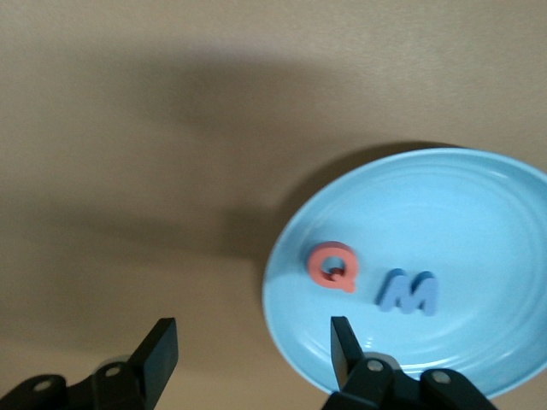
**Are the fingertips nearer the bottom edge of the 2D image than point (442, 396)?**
No

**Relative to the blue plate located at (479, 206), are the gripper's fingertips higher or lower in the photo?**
Lower

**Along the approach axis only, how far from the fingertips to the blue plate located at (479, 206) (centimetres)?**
4.0

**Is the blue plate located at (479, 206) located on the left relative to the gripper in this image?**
No

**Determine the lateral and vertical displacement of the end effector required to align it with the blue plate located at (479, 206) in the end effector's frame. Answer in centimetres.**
13.4 right, 5.5 up

